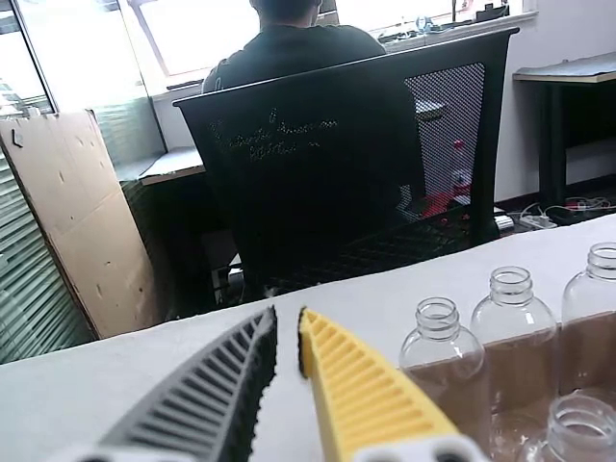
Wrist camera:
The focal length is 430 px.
<question>Could you estimate how far the spot at pixel (108, 106) is from the camera, in m?</question>
<answer>~1.31 metres</answer>
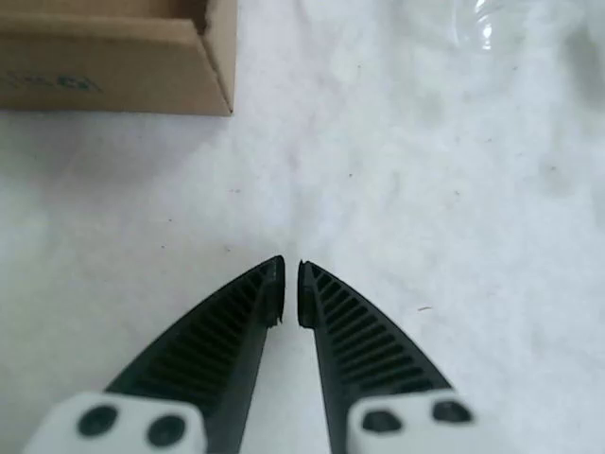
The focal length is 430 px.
<question>Could you estimate how far the spot at pixel (378, 348) is from the camera, in m?</question>
<answer>~0.10 metres</answer>
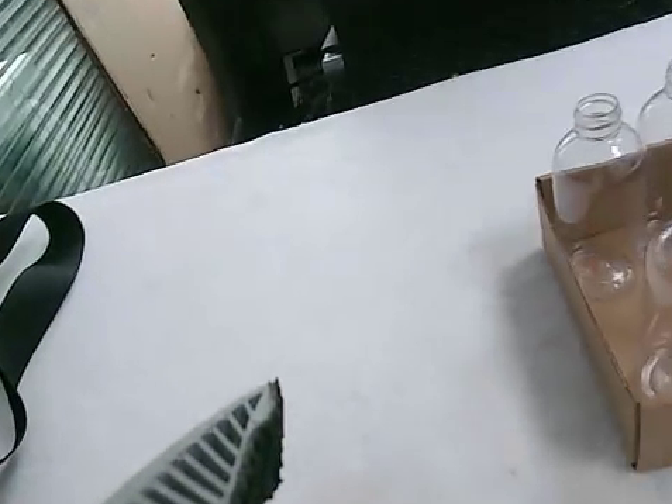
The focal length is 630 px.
<question>Could you estimate how far the spot at pixel (529, 310) is from the camera, in m?</question>
<answer>~0.35 metres</answer>
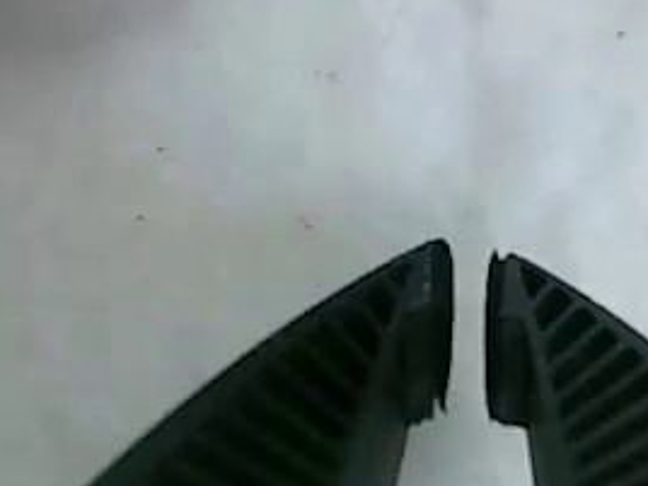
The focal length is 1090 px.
<question>Could you estimate how far the spot at pixel (240, 463) is from the camera, in m?</question>
<answer>~0.10 metres</answer>
